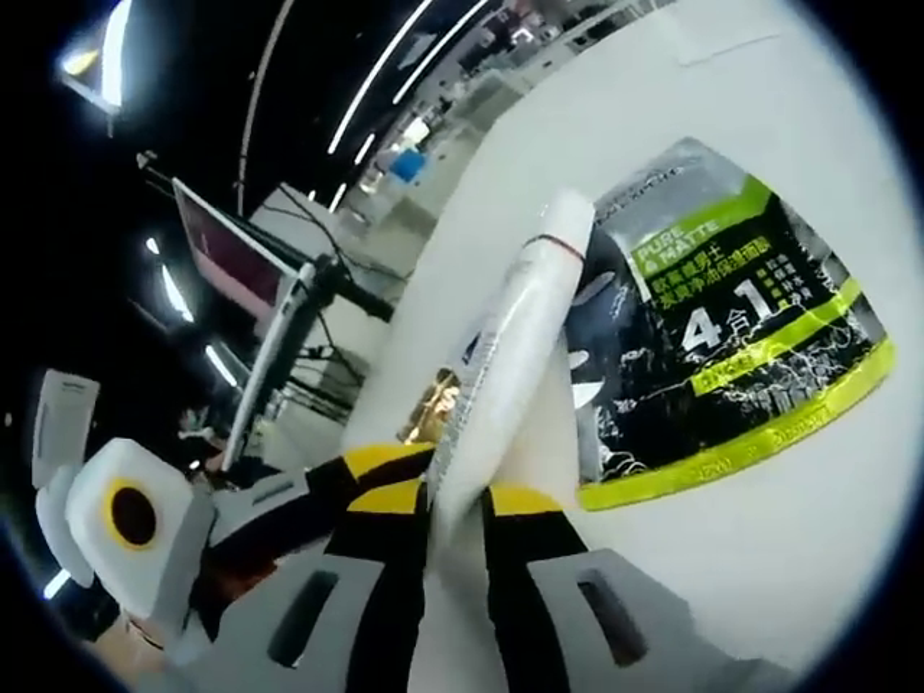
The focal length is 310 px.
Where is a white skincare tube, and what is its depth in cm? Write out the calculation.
Pixel: (501, 376)
Opposite edges: (472, 358), (537, 385)
Size in pixels = √((537 - 472)² + (385 - 358)²) = 70 px
True size ≈ 2.7 cm
Depth = focal length · true size / size in pixels = 310 · 2.7 / 70 = 12.0 cm
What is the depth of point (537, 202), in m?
0.23
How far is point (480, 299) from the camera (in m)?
0.22
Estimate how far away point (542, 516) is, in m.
0.08
